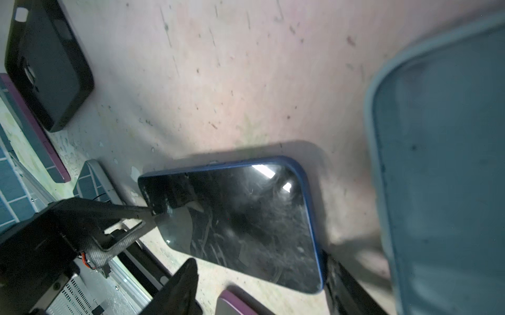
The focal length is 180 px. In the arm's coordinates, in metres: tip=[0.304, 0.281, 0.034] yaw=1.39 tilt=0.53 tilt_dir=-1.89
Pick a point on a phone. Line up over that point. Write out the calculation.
Phone: at (234, 210)
Where the gripper would land: (263, 252)
Error right in the image: about -0.019 m
Error up in the image: about 0.021 m
Image right, in the arm's axes = (cos(yaw), sin(yaw)) = (cos(1.39), sin(1.39)) = (0.180, 0.984)
Image up, in the arm's axes = (-sin(yaw), cos(yaw)) = (-0.984, 0.180)
Move = error right * image right + error up * image up = -0.019 * (0.180, 0.984) + 0.021 * (-0.984, 0.180) = (-0.024, -0.015) m
New position = tip + move = (0.304, 0.281) + (-0.024, -0.015) = (0.280, 0.266) m
Length of the move = sqrt((-0.024)^2 + (-0.015)^2) = 0.028 m
Already lined up (within 0.02 m)? 0.028 >= 0.02, so no
